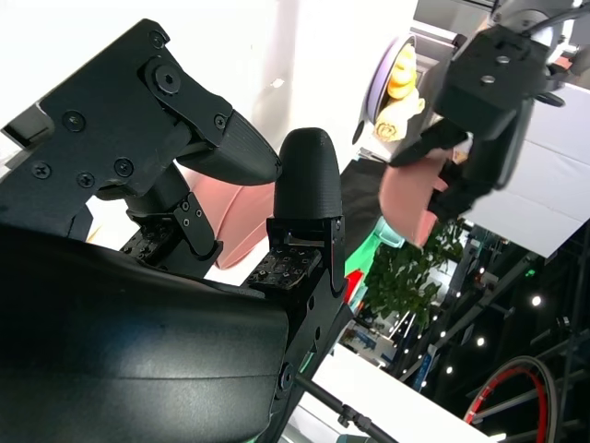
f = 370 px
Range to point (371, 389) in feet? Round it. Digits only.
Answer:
6
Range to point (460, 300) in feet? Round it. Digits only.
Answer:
15
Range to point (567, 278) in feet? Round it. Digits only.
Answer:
12
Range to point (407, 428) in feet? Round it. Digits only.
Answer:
6
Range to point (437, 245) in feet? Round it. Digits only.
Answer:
12
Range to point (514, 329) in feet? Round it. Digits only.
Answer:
13
